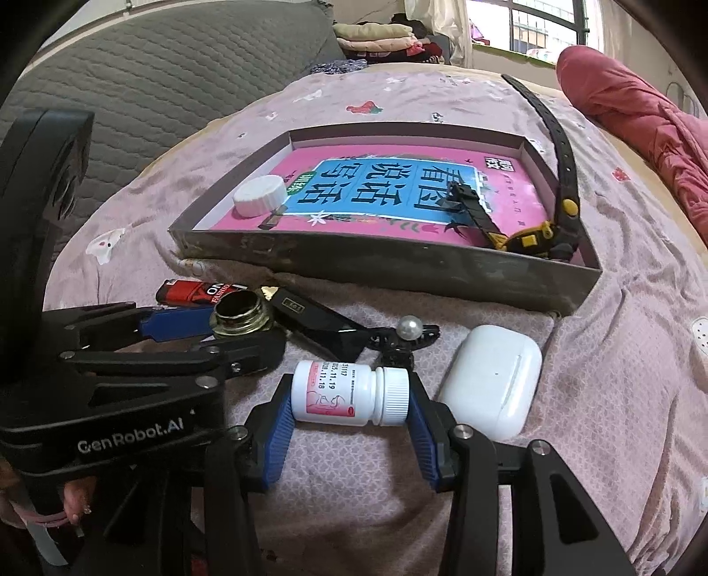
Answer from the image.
- depth of the point at column 489, row 267 (cm): 11.9
- sensor-to-shallow cardboard tray located at column 398, row 262 distance (cm): 13.7
- camera distance the white round lid located at column 261, row 194 minus the white pill bottle located at column 350, row 393 (cm): 11.0
- the pearl hair clip located at column 407, row 332 observed depth (cm): 13.2
- depth order the black box located at column 317, row 318 vs the white earbud case located at column 490, row 382 - farther: black box
- depth reading for the red lighter located at column 199, row 290 (cm): 17.6
- the black-and-yellow watch located at column 527, row 239 distance from viewpoint (cm): 10.5
